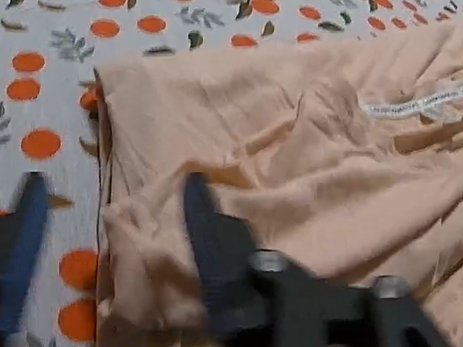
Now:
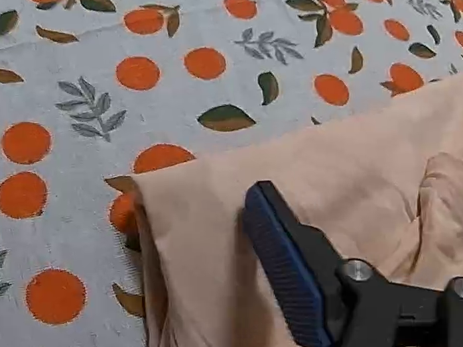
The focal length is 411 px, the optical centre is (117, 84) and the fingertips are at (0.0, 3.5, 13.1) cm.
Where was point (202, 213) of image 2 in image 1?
[134, 82]
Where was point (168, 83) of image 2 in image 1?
[125, 34]
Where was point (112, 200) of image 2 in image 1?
[82, 93]
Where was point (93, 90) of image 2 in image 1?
[74, 36]
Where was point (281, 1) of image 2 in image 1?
out of view
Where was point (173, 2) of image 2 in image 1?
out of view
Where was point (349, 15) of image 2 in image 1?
[269, 2]
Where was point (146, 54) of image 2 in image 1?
[112, 18]
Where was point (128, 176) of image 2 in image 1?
[93, 81]
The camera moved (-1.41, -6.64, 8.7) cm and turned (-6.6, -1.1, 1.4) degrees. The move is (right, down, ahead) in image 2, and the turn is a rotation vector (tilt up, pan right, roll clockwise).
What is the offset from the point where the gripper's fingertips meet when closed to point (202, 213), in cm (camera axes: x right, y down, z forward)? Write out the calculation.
Match in image 1: (134, 82)
Lens distortion: small
Corrected for the turn = (134, 82) rotated by (6.6, 1.1, -1.4) degrees = (141, 34)
Shift in y = 34 - 213 = -179 px
Pixels from centre = 34 - 84 = -50 px
Depth = (focal length · move down - pixels from centre · move ahead) / shift = (411 · (-6.64) - (-50) · 8.7) / (-179) = (-2729.04 - (-435)) / (-179) = -2294.04 / (-179) = 12.8 cm
Right of the camera ≈ 2.8 cm
Down from the camera ≈ 4.2 cm
From the fingertips = (right, down, depth) - fingertips = (2.8, 4.2, 12.8) - (0.0, 3.5, 13.1) = (2.8, 0.7, -0.3) cm
Between the fingers? maybe
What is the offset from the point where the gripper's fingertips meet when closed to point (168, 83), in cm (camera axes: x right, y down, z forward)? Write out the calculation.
Match in image 1: (125, 34)
Lens distortion: small
Corrected for the turn = (125, 34) rotated by (6.6, 1.1, -1.4) degrees = (131, -15)
Shift in y = -15 - 83 = -98 px
Pixels from centre = -15 - 84 = -99 px
Depth = (focal length · move down - pixels from centre · move ahead) / shift = (411 · (-6.64) - (-99) · 8.7) / (-98) = (-2729.04 - (-861.3)) / (-98) = -1867.74 / (-98) = 19.1 cm
Right of the camera = (x - centre x) · depth / focal length = (168 - 117) · 19.1 / 411 = 2.4 cm
Down from the camera = (y - centre y) · depth / focal length = (83 - 84) · 19.1 / 411 = 0.0 cm
From the fingertips = (right, down, depth) - fingertips = (2.4, 0.0, 19.1) - (0.0, 3.5, 13.1) = (2.4, -3.5, 6.0) cm
Between the fingers? no
